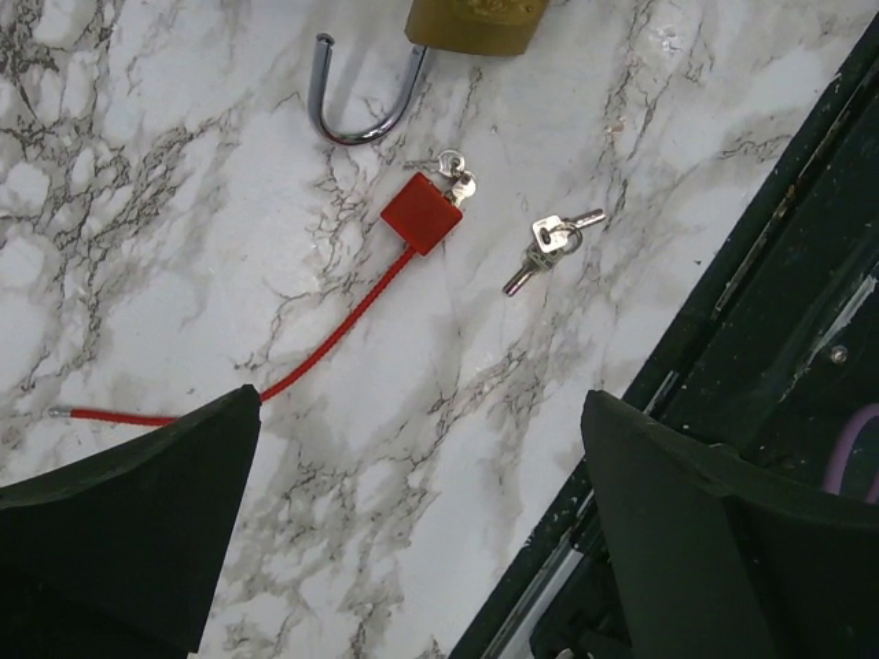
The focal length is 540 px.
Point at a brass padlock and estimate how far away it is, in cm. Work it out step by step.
Location: (499, 28)
Edge pixels: (405, 28), (536, 28)
Size in the image = 536 − 405 = 131 px
Actual size ≈ 6.4 cm
Distance = focal length × actual size ÷ size in the image = 540 × 6.4 ÷ 131 = 26.4 cm
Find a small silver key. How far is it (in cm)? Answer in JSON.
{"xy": [539, 261], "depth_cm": 30.9}
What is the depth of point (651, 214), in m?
0.31
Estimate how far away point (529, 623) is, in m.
0.39
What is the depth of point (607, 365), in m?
0.33
